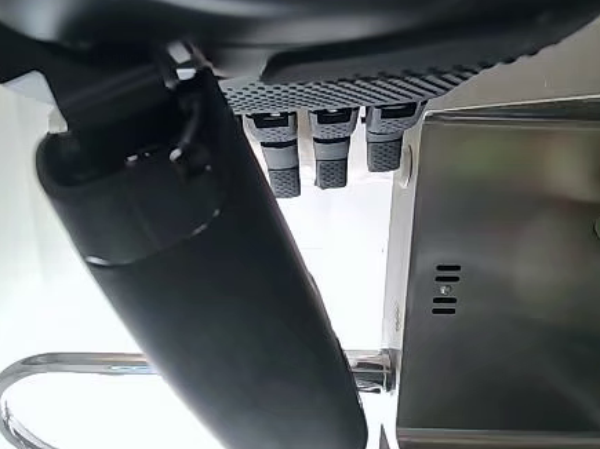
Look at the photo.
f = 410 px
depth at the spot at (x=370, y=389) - 389 mm
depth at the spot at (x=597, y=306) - 318 mm
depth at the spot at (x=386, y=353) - 385 mm
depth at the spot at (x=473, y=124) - 290 mm
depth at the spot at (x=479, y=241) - 310 mm
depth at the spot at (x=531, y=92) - 186 mm
